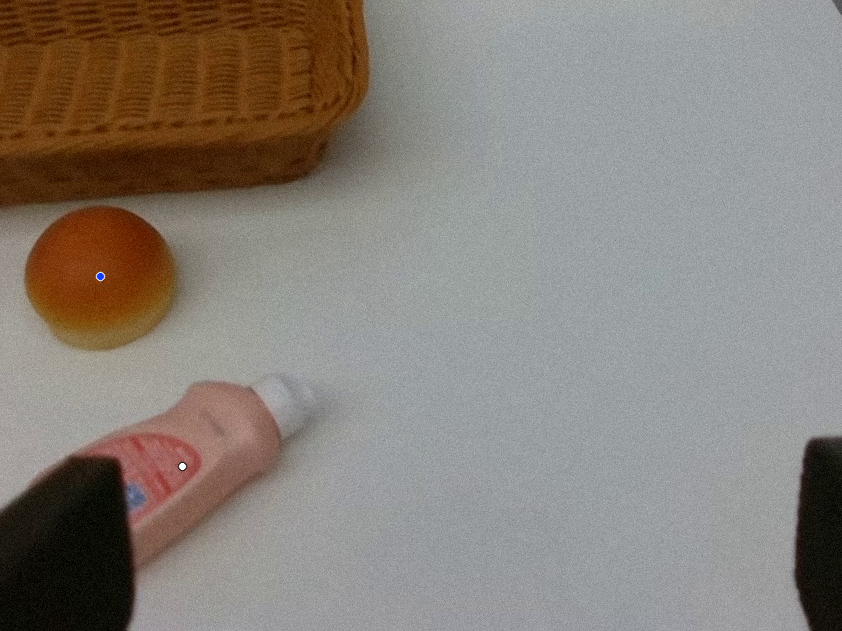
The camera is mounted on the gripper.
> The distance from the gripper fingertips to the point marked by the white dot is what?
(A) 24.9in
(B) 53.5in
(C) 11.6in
C
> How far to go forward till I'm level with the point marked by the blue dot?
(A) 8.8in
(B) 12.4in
B
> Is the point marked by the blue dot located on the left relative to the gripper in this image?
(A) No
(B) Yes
B
